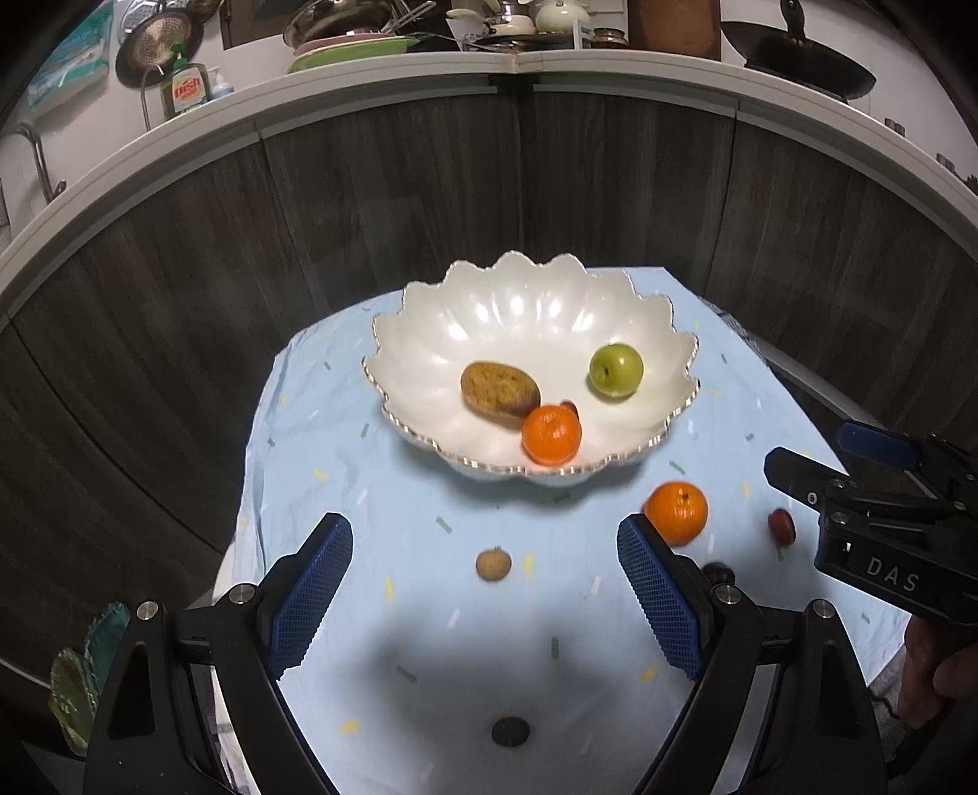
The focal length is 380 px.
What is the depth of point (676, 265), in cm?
49.3
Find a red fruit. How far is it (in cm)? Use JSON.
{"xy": [781, 525], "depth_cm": 21.3}
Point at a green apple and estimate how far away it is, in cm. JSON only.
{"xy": [617, 371], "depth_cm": 29.9}
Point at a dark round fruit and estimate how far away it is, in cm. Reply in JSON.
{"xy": [510, 731], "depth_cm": 15.5}
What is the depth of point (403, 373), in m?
0.327
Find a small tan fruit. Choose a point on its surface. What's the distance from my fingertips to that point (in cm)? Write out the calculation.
Where the fingertips would meet: pixel (482, 511), depth: about 13.1 cm
Small tan fruit: pixel (493, 564), depth: about 22.5 cm
Forward = object depth - fingertip depth = 22.5 - 13.1 = 9.4 cm
Right of the fingertips: about 0.7 cm
Down from the fingertips: about 6.1 cm
Total distance = sqrt(forward^2 + right^2 + down^2) = sqrt(9.4^2 + 0.7^2 + 6.1^2) = 11.2 cm
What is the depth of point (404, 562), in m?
0.244
